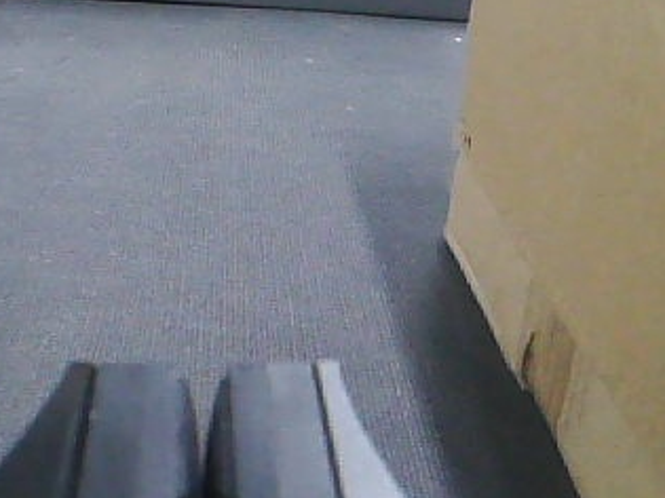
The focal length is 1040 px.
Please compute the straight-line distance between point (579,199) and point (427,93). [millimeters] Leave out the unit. 472
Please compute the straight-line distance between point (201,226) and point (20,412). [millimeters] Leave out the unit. 192
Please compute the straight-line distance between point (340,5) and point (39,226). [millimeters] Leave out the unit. 643
